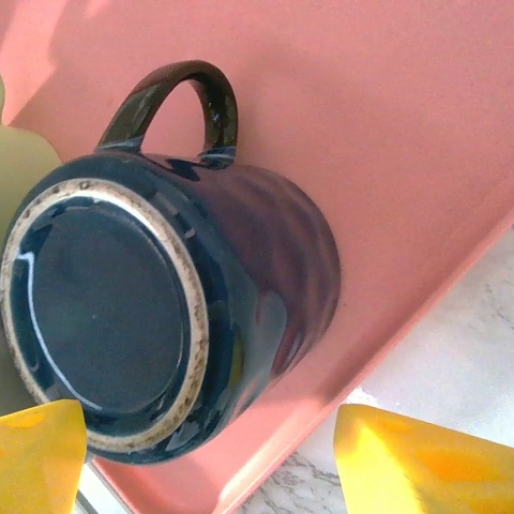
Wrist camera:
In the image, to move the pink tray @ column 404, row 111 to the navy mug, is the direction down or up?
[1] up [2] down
2
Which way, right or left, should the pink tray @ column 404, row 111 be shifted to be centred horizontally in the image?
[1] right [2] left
2
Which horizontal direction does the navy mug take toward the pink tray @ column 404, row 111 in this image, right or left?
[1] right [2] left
1
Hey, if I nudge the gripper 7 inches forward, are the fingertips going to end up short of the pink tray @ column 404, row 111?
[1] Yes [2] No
2
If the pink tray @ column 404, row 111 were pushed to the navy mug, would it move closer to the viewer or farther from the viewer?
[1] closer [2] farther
1
